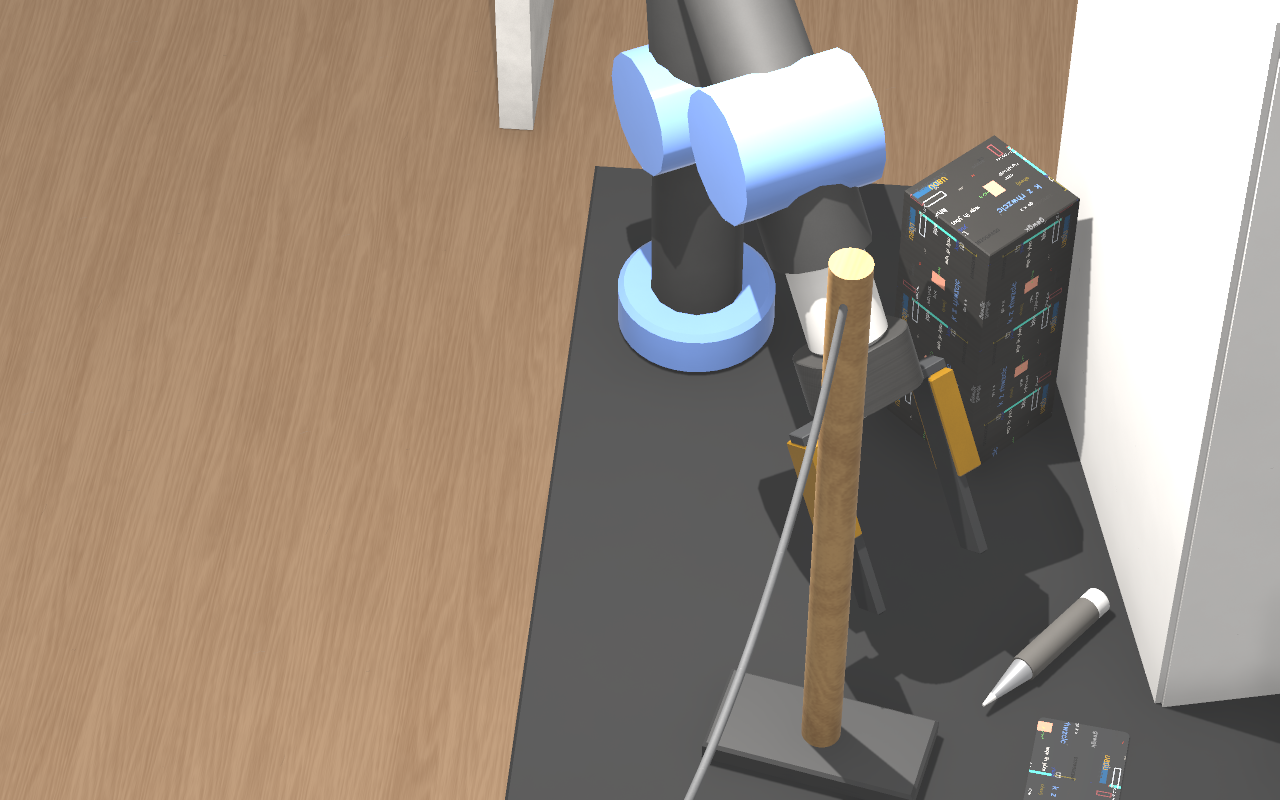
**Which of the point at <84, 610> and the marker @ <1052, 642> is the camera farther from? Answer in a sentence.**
The point at <84, 610> is farther.

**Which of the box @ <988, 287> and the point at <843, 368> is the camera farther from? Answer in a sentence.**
The box @ <988, 287> is farther.

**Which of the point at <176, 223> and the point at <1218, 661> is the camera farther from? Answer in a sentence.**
The point at <176, 223> is farther.

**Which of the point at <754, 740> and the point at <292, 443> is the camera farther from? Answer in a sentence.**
The point at <292, 443> is farther.

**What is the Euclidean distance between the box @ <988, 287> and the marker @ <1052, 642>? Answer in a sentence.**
It's about 22 cm.

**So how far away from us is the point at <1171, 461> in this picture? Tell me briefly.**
Roughly 198 cm from the viewpoint.

